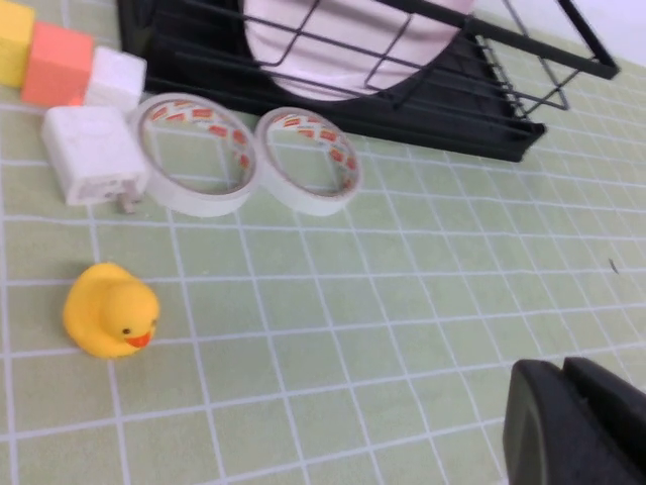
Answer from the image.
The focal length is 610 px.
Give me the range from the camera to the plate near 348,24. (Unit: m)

Roughly 0.475 m.

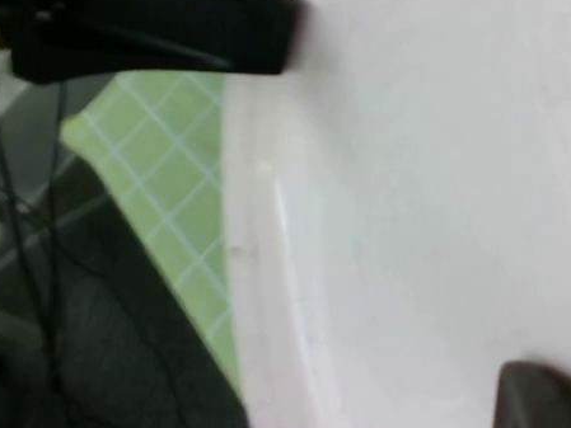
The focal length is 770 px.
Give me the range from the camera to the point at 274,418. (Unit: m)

Roughly 0.231 m.

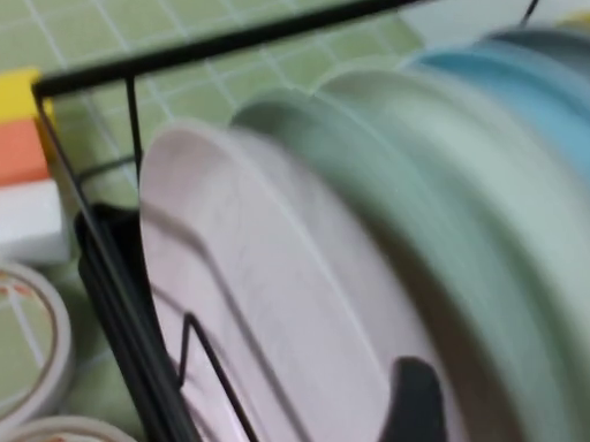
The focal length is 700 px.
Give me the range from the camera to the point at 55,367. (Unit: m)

Roughly 0.297 m.

